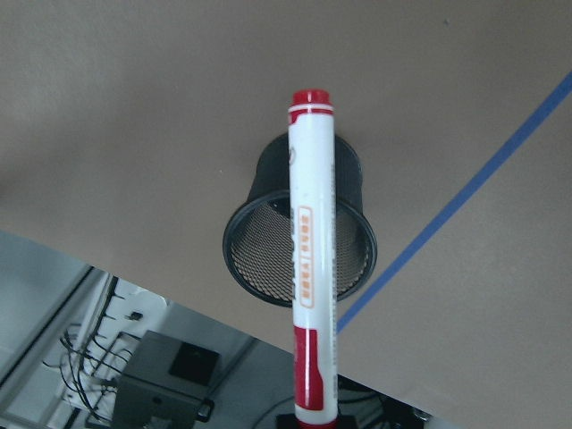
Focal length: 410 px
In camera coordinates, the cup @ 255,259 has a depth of 0.294 m.
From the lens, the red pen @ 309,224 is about 0.124 m away.
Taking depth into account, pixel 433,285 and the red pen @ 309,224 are 0.301 m apart.
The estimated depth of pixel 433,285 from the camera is 0.388 m.
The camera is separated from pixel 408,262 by 0.376 m.
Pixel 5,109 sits 0.336 m from the camera.
